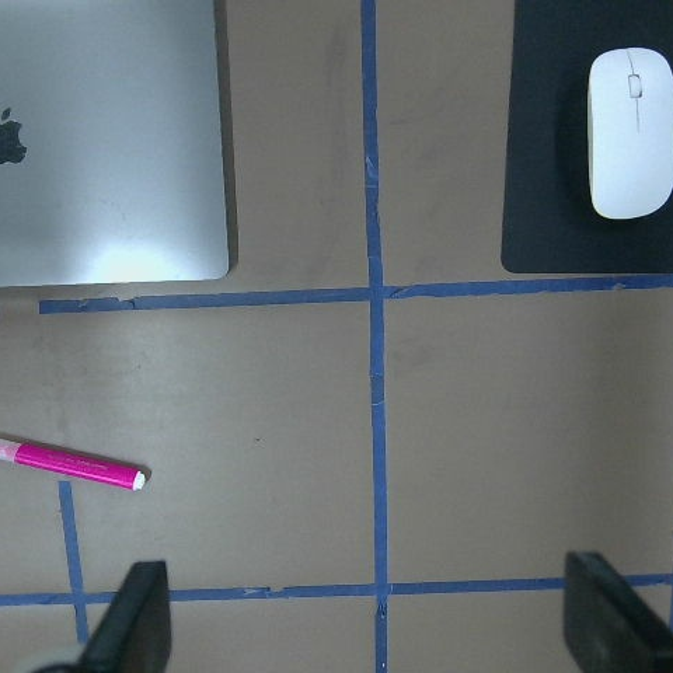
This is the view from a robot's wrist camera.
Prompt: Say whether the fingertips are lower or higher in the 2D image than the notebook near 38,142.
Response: Lower

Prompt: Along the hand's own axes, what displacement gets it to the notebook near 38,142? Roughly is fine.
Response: 21 cm to the left, then 17 cm up, then 31 cm forward

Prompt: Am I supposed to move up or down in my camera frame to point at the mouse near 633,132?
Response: Up

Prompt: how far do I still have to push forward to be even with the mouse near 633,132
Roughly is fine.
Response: About 29 cm

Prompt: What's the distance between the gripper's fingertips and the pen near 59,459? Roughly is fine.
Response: About 40 cm

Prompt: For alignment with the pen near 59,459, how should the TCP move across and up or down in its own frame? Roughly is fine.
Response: 21 cm to the left, then 7 cm down

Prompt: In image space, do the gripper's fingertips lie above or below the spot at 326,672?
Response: Above

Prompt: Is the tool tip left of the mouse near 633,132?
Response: Yep

